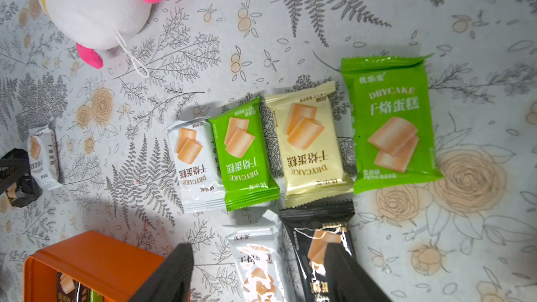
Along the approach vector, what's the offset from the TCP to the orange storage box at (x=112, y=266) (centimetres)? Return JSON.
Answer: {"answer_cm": 7.0}
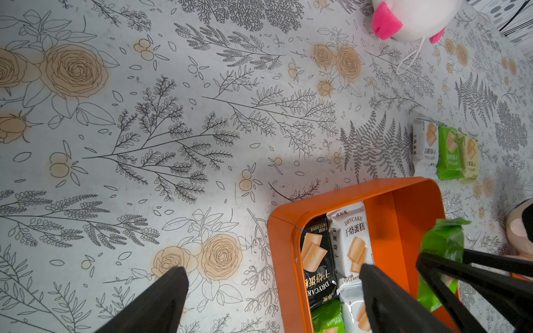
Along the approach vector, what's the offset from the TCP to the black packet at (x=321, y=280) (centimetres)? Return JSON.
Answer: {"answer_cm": 4.7}
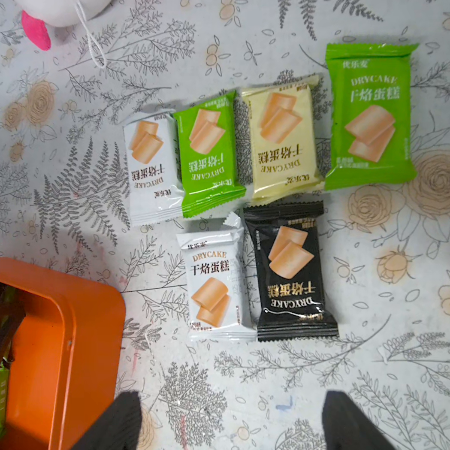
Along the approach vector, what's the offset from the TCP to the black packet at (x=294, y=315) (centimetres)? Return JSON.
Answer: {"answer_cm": 8.8}
